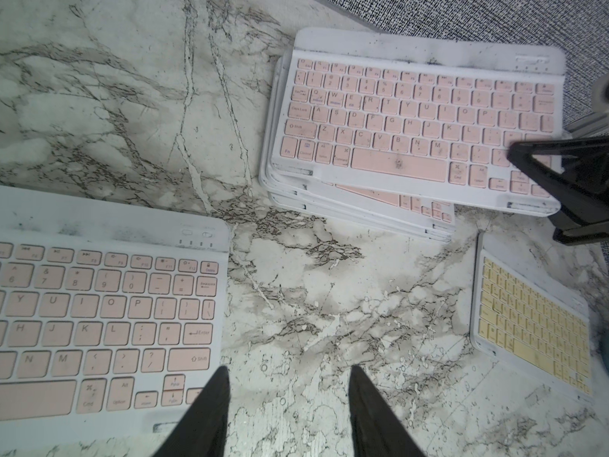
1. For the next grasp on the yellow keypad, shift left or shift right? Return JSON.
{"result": "right"}
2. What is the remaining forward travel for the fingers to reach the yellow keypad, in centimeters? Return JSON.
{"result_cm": 19.0}
